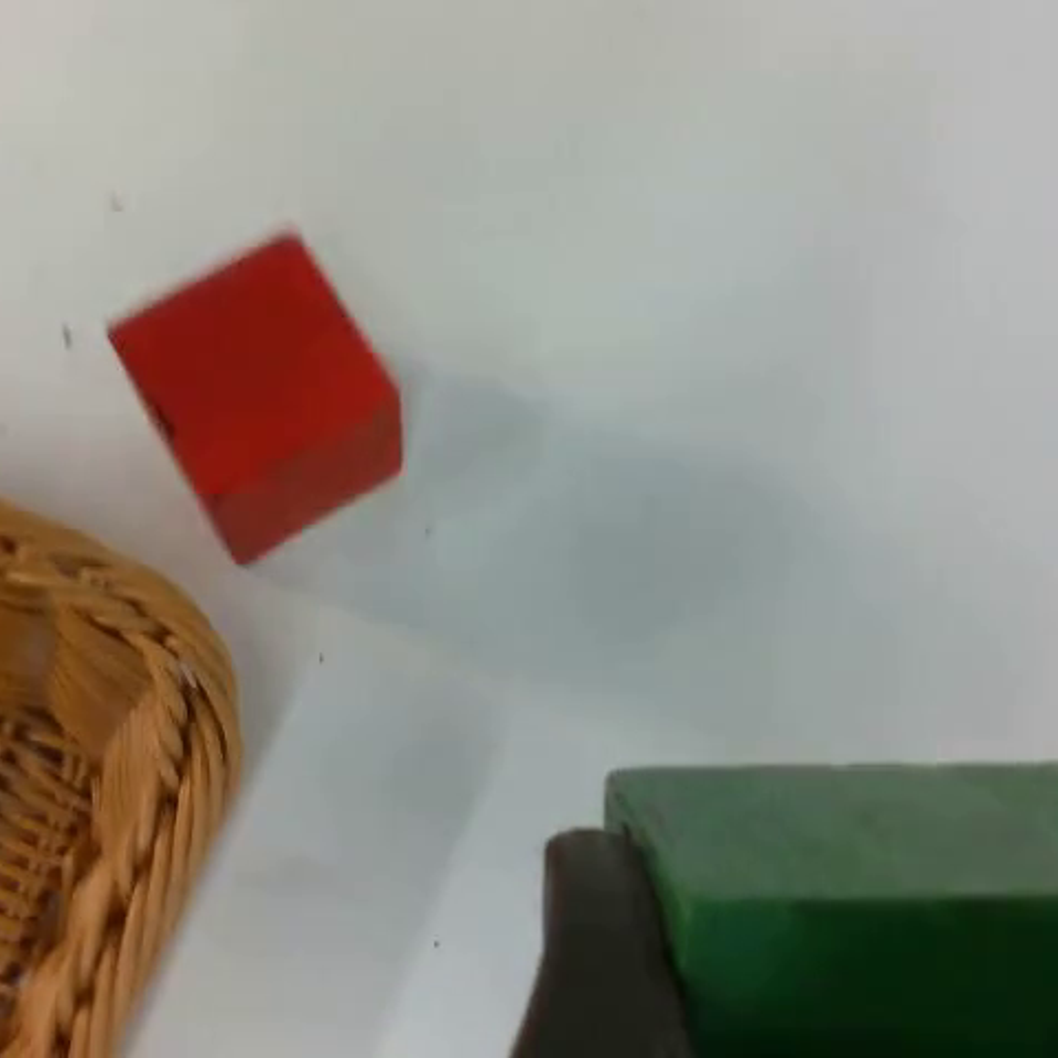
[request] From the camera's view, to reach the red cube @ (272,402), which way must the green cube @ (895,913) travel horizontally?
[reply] left
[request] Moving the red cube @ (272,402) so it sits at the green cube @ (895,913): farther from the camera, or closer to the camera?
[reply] closer
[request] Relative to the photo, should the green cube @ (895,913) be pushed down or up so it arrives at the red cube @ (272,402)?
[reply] up
